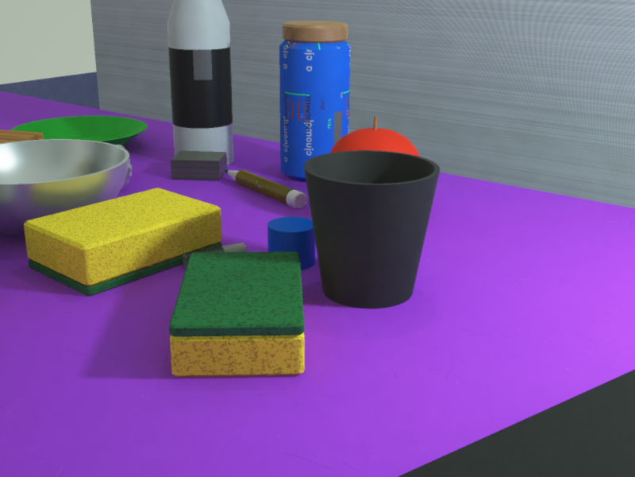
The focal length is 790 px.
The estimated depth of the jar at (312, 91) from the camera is 0.703 m.
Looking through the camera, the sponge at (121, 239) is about 0.497 m away.
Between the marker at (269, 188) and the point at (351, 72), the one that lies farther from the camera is the point at (351, 72).
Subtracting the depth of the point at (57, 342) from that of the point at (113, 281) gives 0.068 m.
